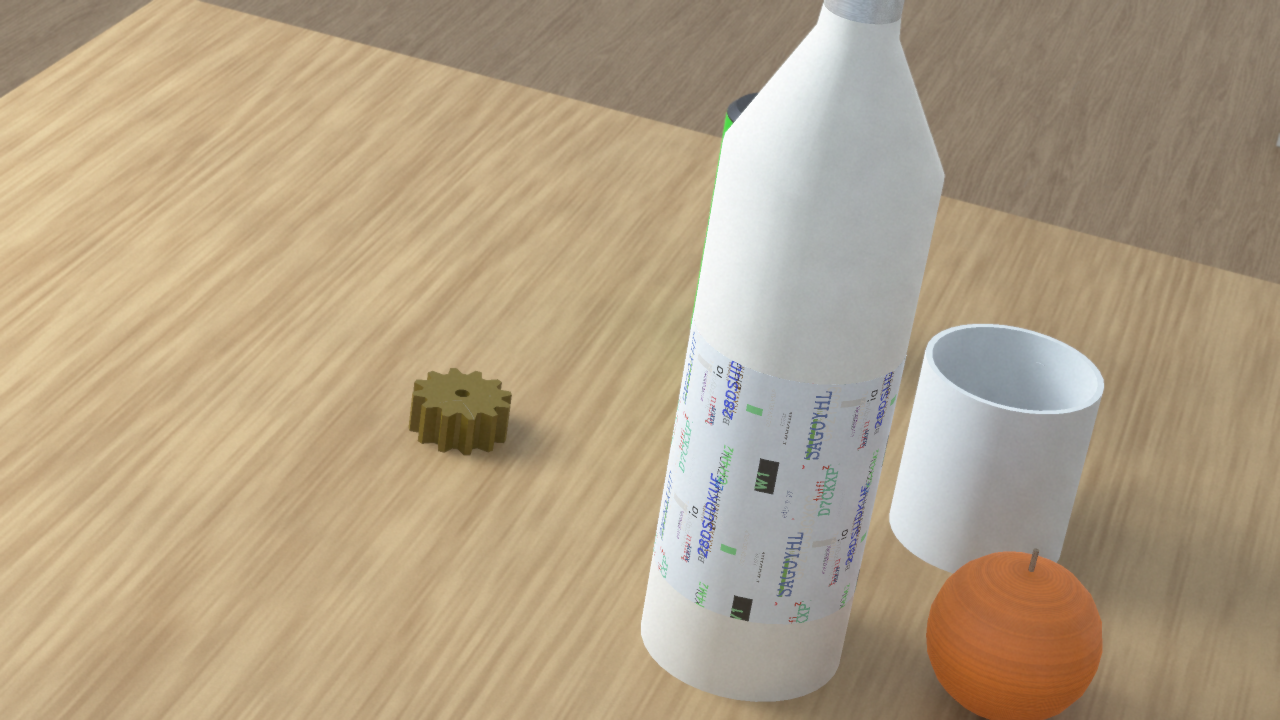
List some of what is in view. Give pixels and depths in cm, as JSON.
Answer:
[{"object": "mug", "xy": [993, 451], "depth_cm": 115.6}]

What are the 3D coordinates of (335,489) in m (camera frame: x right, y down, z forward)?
(-0.140, 0.059, 1.179)

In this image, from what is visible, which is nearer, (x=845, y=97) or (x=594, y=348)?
(x=845, y=97)

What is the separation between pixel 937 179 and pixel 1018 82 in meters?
2.757

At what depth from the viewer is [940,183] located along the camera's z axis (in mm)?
997

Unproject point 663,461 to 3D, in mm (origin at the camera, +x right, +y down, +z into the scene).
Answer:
(11, 49, 1241)

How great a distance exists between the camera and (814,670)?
42.73 inches

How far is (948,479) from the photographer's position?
1.172 m

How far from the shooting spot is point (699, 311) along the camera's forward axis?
1030 mm

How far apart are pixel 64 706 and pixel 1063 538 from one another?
471 millimetres

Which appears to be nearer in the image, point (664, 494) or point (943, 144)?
point (664, 494)

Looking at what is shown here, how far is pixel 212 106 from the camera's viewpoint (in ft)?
5.006

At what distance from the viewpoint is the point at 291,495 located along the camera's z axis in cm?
116.9

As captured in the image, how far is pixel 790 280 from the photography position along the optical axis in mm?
986

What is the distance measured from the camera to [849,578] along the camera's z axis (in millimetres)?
1073

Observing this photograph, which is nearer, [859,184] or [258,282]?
[859,184]

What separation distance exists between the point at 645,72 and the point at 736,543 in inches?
99.78

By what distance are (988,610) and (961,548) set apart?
0.410 feet
